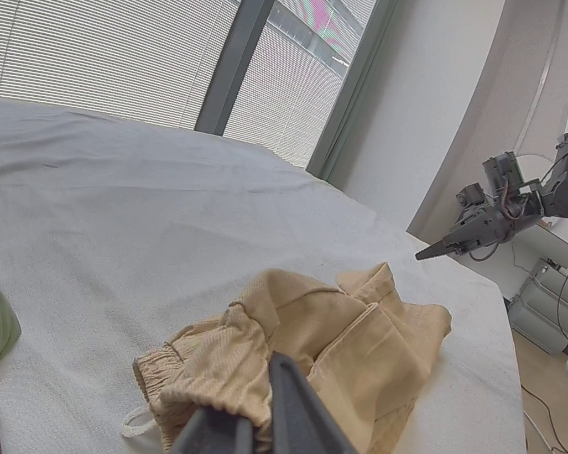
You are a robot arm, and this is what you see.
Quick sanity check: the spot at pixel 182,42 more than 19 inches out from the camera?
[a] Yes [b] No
a
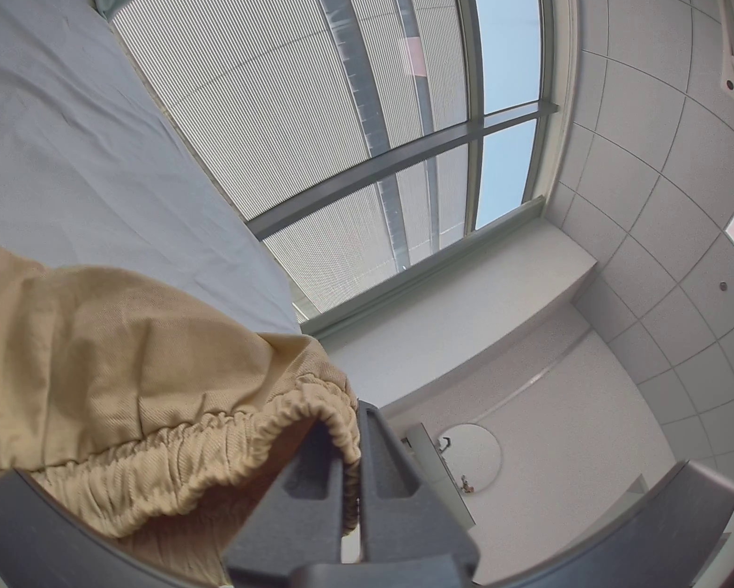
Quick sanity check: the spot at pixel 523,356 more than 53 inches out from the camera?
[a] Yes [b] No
a
